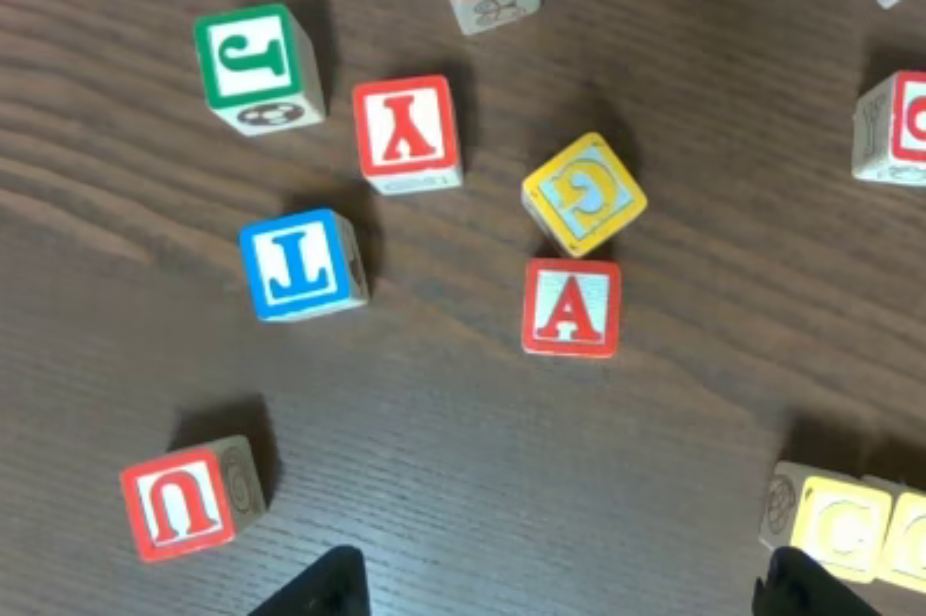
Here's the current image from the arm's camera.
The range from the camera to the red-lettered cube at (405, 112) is 23.8 cm.
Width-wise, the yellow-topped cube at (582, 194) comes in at 3.2 cm.
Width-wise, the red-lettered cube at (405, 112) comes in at 3.0 cm.
